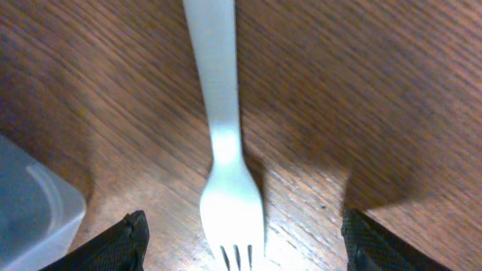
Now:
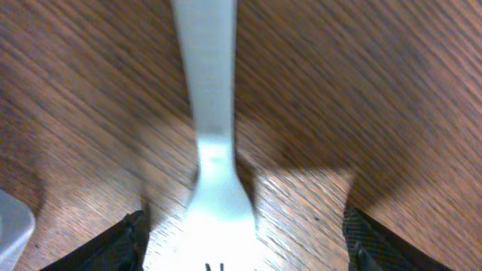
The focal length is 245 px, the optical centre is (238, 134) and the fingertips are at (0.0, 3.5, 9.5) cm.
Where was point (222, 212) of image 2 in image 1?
[233, 198]
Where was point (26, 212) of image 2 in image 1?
[80, 201]
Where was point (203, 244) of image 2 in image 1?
[217, 227]
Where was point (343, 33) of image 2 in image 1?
[330, 36]
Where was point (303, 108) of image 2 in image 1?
[300, 103]
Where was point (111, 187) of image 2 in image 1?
[143, 179]
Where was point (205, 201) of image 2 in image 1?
[217, 188]
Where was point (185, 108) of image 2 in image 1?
[202, 109]
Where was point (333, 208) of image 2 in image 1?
[338, 196]
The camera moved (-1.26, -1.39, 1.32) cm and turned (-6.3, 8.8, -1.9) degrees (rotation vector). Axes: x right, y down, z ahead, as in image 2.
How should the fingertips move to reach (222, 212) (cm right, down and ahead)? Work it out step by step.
In image 1: (233, 198)
Lens distortion: small
With the camera's turn undone = (233, 198) rotated by (6.3, -8.8, 1.9) degrees = (194, 170)
Parallax in y = 170 - 212 = -42 px
Pixels from centre = 170 - 134 = 36 px
Depth = (focal length * move down - pixels from centre * move ahead) / parallax = (245 * (-1.39) - 36 * 1.32) / (-42) = (-340.55 - 47.52) / (-42) = -388.07 / (-42) = 9.2 cm
Right of the camera = (x - centre x) * depth / focal length = (222 - 238) * 9.2 / 245 = -0.6 cm
Down from the camera = (y - centre y) * depth / focal length = (212 - 134) * 9.2 / 245 = 2.9 cm
From the fingertips = (right, down, depth) - fingertips = (-0.6, 2.9, 9.2) - (0.0, 3.5, 9.5) = (-0.6, -0.6, -0.3) cm
Between the fingers? yes
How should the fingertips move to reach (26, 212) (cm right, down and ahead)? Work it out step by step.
In image 1: (80, 201)
Lens distortion: small
With the camera's turn undone = (80, 201) rotated by (6.3, -8.8, 1.9) degrees = (23, 173)
Parallax in y = 173 - 212 = -39 px
Pixels from centre = 173 - 134 = 39 px
Depth = (focal length * move down - pixels from centre * move ahead) / parallax = (245 * (-1.39) - 39 * 1.32) / (-39) = (-340.55 - 51.48) / (-39) = -392.03 / (-39) = 10.1 cm
Right of the camera: about -8.9 cm
Down from the camera: about 3.3 cm
From the fingertips = (right, down, depth) - fingertips = (-8.9, 3.3, 10.1) - (0.0, 3.5, 9.5) = (-8.9, -0.2, 0.6) cm
Between the fingers? no
